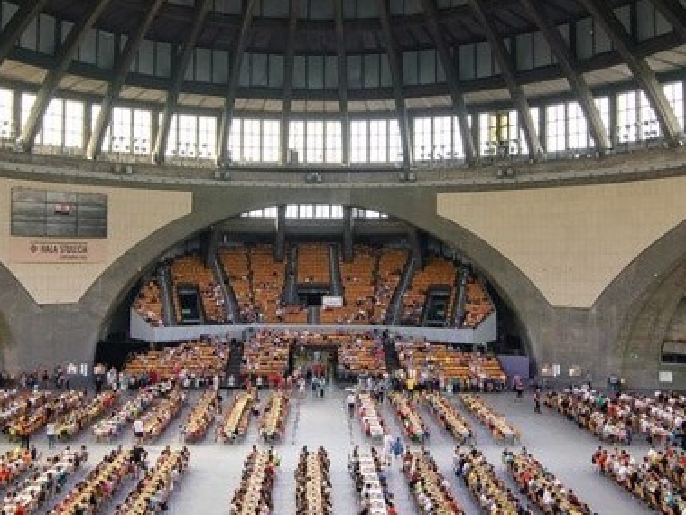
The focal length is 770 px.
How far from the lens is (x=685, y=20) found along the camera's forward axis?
32.1 meters

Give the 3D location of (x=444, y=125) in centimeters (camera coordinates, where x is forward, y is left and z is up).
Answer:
(4464, -589, 771)

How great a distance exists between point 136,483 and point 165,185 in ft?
75.1

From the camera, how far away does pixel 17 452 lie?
893 inches

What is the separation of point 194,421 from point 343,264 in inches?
1001

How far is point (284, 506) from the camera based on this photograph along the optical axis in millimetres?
19659

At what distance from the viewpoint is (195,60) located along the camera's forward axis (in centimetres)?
4233

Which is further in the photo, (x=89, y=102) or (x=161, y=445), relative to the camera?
(x=89, y=102)

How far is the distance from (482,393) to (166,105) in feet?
72.8

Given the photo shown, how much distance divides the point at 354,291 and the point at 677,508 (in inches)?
1259

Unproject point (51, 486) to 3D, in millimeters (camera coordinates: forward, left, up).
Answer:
(20141, 7720, -6039)

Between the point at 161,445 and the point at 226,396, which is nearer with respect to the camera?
the point at 161,445

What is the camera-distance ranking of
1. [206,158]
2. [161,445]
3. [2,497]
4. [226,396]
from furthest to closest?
[206,158] > [226,396] > [161,445] > [2,497]

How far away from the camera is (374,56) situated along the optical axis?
4385 cm

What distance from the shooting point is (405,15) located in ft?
130

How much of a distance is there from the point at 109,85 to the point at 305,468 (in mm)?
25238

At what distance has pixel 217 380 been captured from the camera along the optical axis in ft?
121

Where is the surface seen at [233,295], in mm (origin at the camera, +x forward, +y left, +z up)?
(48133, 6946, -2360)

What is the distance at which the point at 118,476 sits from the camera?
20.8 m

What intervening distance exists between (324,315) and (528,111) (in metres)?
17.3

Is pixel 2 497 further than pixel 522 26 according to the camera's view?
No

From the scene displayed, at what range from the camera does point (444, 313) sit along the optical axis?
4695 centimetres

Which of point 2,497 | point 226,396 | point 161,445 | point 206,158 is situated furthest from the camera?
point 206,158
